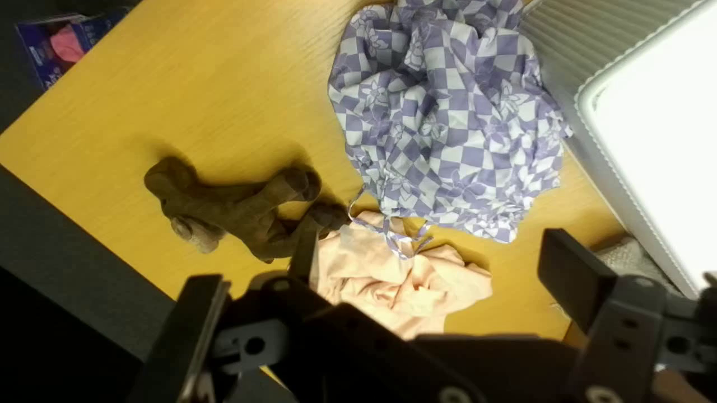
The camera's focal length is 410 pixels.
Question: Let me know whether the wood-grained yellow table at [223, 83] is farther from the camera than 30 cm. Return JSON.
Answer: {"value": true}

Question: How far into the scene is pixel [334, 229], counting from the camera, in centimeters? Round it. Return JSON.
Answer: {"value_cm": 50}

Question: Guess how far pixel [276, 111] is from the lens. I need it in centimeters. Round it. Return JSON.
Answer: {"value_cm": 44}

